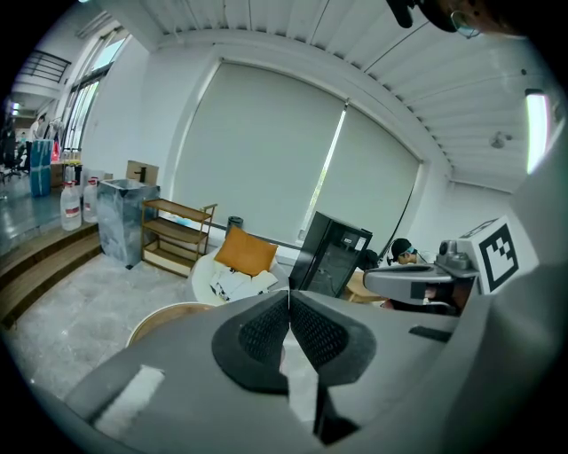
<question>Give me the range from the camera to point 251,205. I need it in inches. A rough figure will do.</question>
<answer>I'd estimate 62 in.</answer>
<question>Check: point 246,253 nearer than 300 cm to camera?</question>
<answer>yep</answer>
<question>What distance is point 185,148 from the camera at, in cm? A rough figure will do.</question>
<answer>124 cm or so.</answer>
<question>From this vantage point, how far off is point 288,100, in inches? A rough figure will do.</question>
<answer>Approximately 49 in.</answer>
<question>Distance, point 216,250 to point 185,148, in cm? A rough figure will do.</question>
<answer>About 127 cm.</answer>
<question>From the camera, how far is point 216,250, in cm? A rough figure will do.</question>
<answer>Around 124 cm.</answer>
